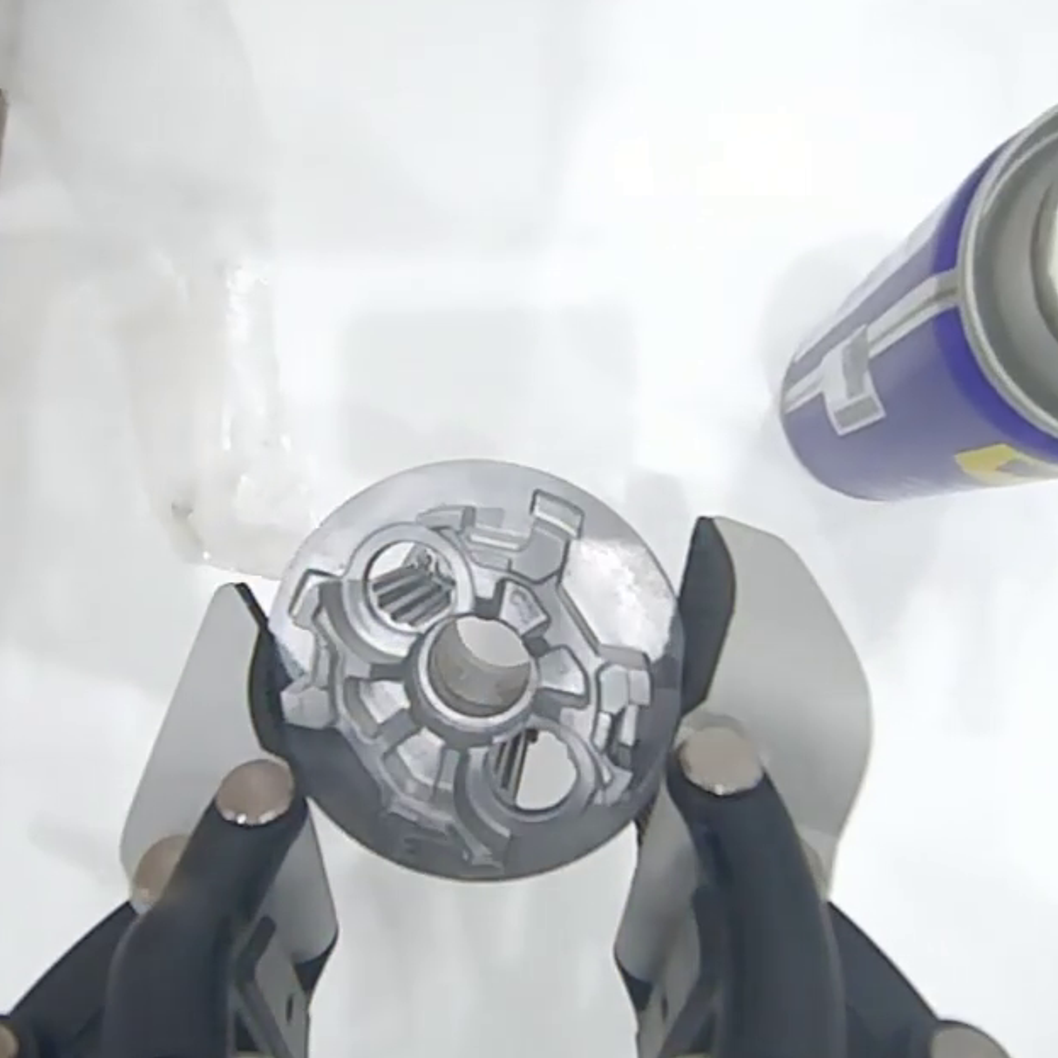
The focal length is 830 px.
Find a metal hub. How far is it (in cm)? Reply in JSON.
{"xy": [476, 632], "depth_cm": 10.0}
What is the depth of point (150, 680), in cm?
21.3
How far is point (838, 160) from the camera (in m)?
0.184
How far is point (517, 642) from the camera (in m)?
0.100
